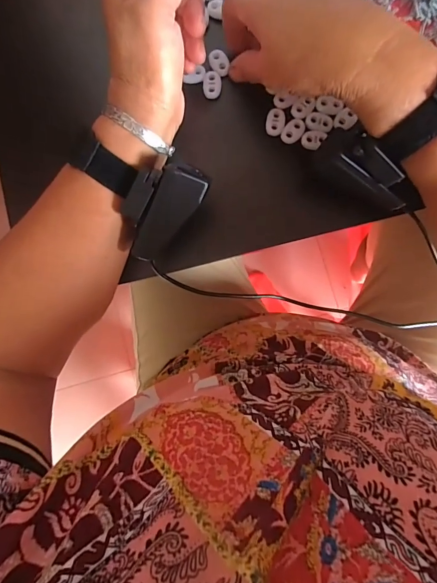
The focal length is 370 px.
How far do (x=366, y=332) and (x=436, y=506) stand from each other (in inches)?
9.13

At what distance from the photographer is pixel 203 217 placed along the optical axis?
0.319m

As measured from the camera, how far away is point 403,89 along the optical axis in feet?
0.650

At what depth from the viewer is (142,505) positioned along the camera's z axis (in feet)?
0.660

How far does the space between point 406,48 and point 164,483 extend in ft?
0.893

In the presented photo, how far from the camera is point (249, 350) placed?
1.222 feet

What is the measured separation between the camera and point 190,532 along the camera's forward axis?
0.618ft

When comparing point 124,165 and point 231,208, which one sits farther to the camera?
point 231,208

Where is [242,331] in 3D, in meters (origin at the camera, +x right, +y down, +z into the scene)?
(0.026, 0.041, 0.408)

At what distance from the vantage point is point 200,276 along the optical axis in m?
0.494

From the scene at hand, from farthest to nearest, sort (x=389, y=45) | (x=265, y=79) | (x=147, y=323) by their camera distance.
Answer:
(x=147, y=323), (x=265, y=79), (x=389, y=45)

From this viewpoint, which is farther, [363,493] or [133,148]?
[133,148]

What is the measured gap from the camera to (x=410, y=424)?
22.4 cm

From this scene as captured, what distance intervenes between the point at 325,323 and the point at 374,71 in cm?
27.4

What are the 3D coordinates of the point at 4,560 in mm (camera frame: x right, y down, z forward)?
(-92, 113, 172)

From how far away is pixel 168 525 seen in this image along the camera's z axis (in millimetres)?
189

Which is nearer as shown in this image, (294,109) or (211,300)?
(294,109)

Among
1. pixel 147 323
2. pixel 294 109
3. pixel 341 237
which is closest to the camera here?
pixel 294 109

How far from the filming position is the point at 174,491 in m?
0.202

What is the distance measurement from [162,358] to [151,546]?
31.0 cm

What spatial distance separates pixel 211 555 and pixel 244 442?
0.058 m

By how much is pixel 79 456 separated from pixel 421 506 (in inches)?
7.24

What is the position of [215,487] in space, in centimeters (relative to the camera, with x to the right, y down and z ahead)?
(-0.2, 10.1, 20.7)
